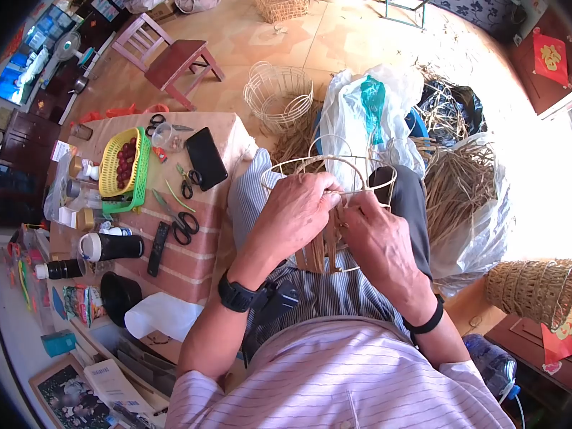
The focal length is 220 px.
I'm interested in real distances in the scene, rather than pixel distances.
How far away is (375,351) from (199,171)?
518 mm

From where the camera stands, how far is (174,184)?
0.520 m

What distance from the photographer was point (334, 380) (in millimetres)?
204

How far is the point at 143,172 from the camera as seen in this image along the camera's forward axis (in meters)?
0.521

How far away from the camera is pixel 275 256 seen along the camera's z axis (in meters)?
0.223

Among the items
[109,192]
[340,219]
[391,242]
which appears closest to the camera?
[391,242]

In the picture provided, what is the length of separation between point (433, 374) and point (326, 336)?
17.6 centimetres

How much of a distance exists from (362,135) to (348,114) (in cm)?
9.6

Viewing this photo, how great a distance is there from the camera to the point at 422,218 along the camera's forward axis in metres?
0.393

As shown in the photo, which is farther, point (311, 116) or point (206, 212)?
point (311, 116)

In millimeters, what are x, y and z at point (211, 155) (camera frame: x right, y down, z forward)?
(-182, -145, 503)

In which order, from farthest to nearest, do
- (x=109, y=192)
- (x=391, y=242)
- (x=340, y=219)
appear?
(x=109, y=192), (x=340, y=219), (x=391, y=242)

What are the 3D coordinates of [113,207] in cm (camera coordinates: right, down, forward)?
(-52.5, -2.4, 51.2)

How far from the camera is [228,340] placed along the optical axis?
0.807 ft

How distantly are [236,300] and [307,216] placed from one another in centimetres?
12.3

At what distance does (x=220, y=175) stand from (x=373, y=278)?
0.395 metres

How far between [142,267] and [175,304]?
0.542ft

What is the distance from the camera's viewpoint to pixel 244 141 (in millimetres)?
583

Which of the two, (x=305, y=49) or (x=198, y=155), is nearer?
(x=198, y=155)

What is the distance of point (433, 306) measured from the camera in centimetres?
24.1

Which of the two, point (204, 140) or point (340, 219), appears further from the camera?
point (204, 140)

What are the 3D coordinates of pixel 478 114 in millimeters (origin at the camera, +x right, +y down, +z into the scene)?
(1005, -539, 719)

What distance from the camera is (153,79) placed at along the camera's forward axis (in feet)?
2.596
